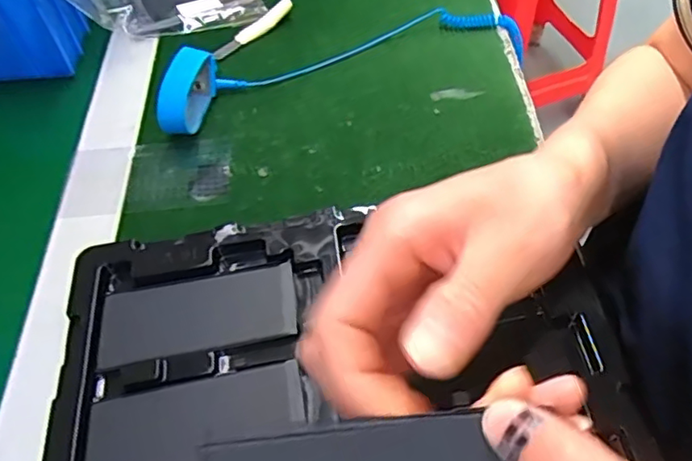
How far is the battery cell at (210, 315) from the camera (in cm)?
30.9
